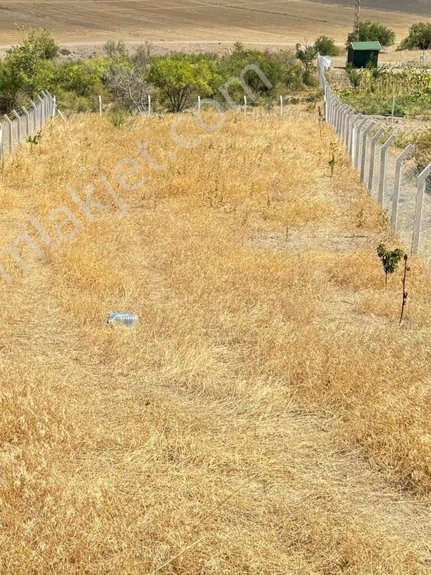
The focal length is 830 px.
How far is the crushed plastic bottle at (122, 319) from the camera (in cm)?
863.3
